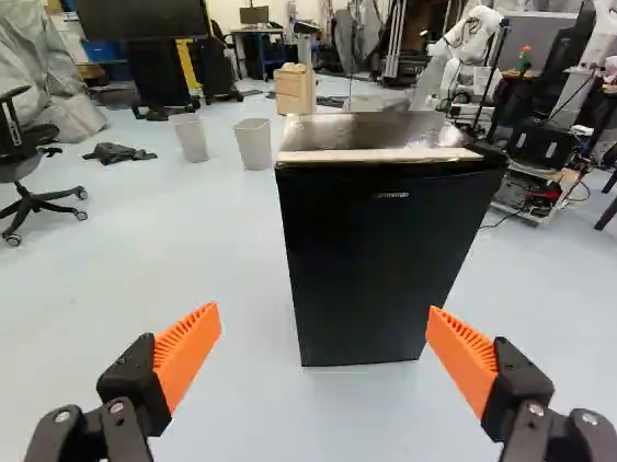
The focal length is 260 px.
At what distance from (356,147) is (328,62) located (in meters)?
7.427

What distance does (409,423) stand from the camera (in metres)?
0.759

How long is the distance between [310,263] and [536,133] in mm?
1633

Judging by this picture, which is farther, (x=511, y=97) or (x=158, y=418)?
(x=511, y=97)

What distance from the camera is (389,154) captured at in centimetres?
55.9

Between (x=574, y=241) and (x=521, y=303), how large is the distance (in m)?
0.782

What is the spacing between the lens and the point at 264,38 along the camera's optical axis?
6025mm

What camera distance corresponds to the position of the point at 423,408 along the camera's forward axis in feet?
2.586

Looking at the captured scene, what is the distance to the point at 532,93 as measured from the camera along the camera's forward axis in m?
2.186

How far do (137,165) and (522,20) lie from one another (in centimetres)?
397.1

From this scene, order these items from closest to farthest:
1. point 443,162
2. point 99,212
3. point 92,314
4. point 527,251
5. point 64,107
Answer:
point 443,162 < point 92,314 < point 527,251 < point 99,212 < point 64,107

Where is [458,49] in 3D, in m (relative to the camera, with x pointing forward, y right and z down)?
(2.142, 1.220, -1.466)

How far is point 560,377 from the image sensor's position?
0.846 m

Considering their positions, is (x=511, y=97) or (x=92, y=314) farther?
(x=511, y=97)

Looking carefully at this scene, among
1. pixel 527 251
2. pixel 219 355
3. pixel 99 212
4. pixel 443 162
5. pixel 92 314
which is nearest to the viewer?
pixel 443 162

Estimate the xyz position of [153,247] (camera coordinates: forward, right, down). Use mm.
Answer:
(1588, -900, 106)

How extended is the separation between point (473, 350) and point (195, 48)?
556.4 cm

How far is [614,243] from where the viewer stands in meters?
1.434

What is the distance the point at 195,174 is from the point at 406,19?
4.599m

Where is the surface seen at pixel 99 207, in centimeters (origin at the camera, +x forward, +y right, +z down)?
(204.6, -154.2, -16.6)

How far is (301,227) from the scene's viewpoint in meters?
0.589

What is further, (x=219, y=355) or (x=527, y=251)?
(x=527, y=251)

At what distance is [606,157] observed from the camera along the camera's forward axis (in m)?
1.850
